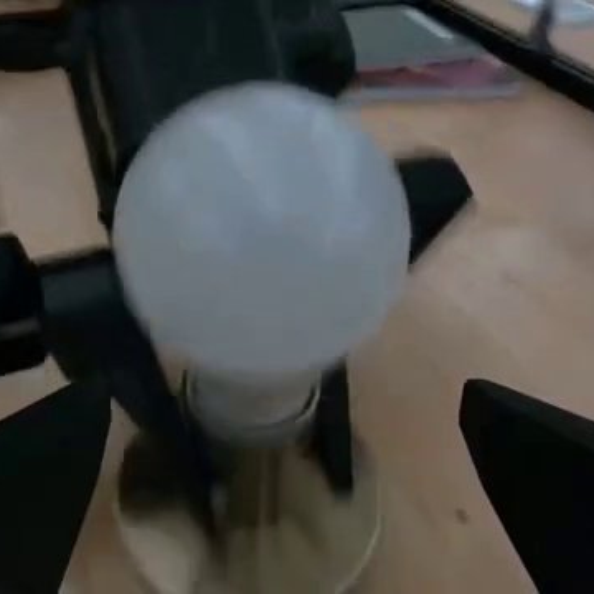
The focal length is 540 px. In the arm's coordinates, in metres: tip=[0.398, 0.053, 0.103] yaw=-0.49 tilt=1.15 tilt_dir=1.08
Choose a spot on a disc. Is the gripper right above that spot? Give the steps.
Disc: at (292, 543)
Spot straight below the gripper: (269, 555)
Gap right in the image ≈ 0.008 m
Gap up in the image ≈ 0.004 m
Image right, in the arm's axes = (cos(yaw), sin(yaw)) = (cos(-0.49), sin(-0.49)) = (0.882, -0.471)
Image up, in the arm's axes = (-sin(yaw), cos(yaw)) = (0.471, 0.882)
Move = gap right × image right + gap up × image up = 0.008 × (0.882, -0.471) + 0.004 × (0.471, 0.882) = (0.009, 0.000) m
New position = tip + move = (0.398, 0.053) + (0.009, 0.000) = (0.407, 0.053) m
Distance to move = √(0.009² + 0.000²) = 0.009 m
Lined up (within 0.02 m)? 0.009 < 0.02, so yes
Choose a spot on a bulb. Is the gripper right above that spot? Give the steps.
Bulb: at (259, 236)
Spot straight below the gripper: (269, 555)
Gap right in the image ≈ -0.006 m
Gap up in the image ≈ 0.003 m
Image right, in the arm's axes = (cos(yaw), sin(yaw)) = (cos(-0.49), sin(-0.49)) = (0.882, -0.471)
Image up, in the arm's axes = (-sin(yaw), cos(yaw)) = (0.471, 0.882)
Move = gap right × image right + gap up × image up = -0.006 × (0.882, -0.471) + 0.003 × (0.471, 0.882) = (-0.004, 0.005) m
New position = tip + move = (0.398, 0.053) + (-0.004, 0.005) = (0.394, 0.058) m
Distance to move = √((-0.004)² + 0.005²) = 0.006 m
Lined up (within 0.02 m)? 0.006 < 0.02, so yes
